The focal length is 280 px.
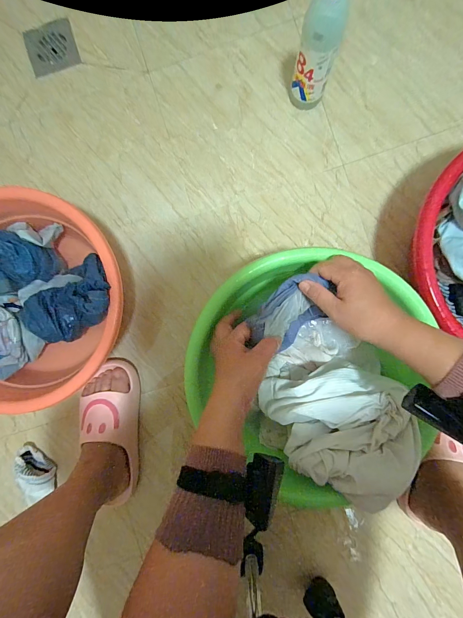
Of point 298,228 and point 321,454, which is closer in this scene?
point 321,454

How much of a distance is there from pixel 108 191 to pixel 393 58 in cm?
58.8

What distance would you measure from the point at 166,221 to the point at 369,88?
0.452 m

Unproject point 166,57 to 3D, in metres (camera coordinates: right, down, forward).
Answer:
(-0.124, -0.483, 0.543)

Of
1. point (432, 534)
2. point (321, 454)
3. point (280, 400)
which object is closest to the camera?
point (321, 454)

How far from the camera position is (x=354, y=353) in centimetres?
49.1

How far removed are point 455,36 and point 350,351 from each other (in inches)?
23.92

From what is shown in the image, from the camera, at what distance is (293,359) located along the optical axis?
488 mm

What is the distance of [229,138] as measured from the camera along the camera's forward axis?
1.774 feet

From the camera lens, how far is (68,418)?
570 mm

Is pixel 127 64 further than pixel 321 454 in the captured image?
Yes

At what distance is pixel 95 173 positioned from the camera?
550 mm

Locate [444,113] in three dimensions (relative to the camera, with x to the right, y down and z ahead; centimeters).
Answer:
(38.9, -35.7, 51.6)

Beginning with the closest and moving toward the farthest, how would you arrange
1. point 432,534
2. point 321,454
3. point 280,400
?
point 321,454 → point 280,400 → point 432,534

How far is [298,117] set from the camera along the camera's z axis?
53.4 cm

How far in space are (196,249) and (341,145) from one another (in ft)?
1.101

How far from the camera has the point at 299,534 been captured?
53.2 cm

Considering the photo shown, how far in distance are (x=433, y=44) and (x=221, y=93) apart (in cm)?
40.0

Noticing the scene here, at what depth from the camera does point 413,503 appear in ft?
1.587

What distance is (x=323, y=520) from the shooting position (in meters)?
0.539

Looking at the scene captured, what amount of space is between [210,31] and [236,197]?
32.1cm

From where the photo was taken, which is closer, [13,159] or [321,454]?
[321,454]

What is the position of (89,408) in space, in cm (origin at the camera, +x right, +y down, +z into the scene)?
(-24.5, 17.2, 48.9)
